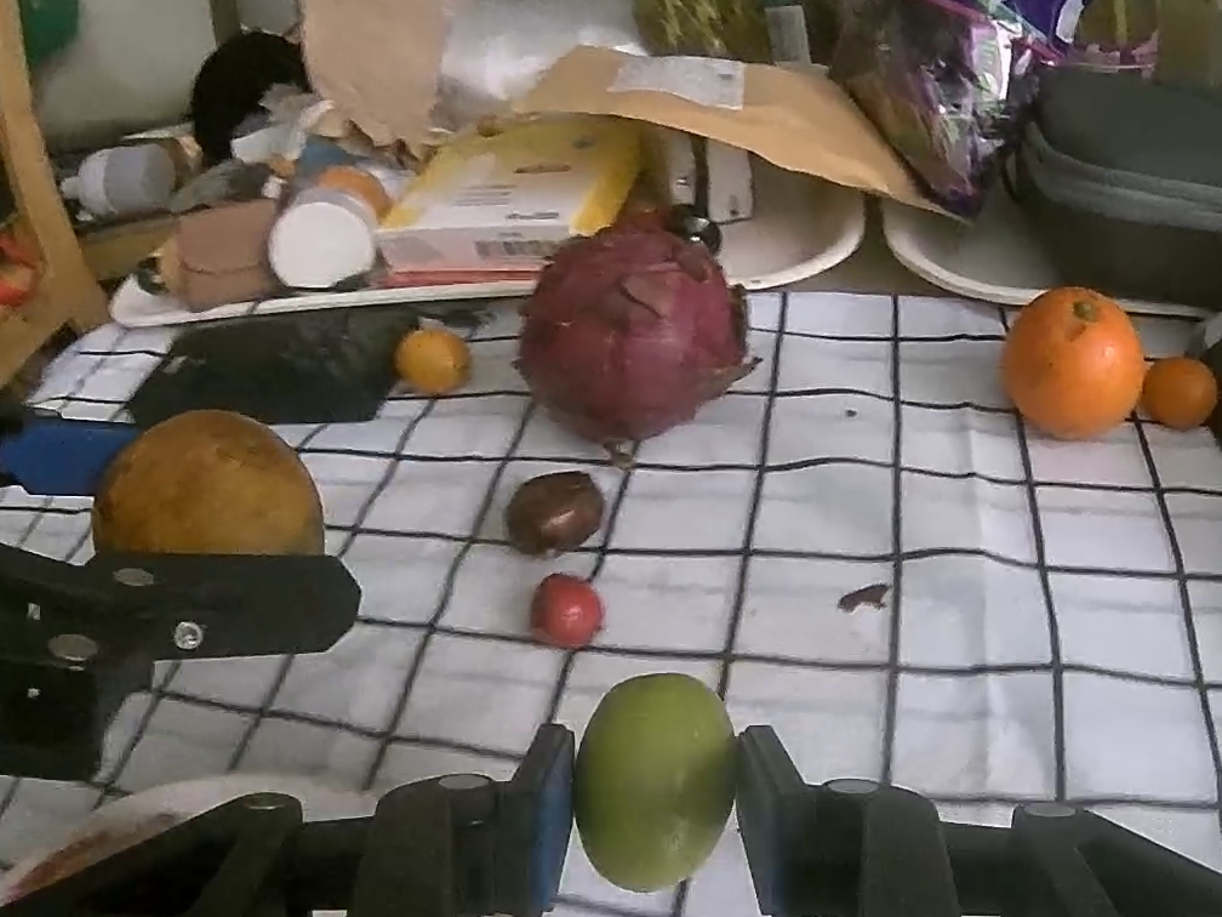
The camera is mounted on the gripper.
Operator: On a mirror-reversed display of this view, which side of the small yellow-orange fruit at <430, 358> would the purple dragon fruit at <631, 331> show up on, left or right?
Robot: Left.
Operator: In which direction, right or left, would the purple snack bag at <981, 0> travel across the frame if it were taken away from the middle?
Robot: Right.
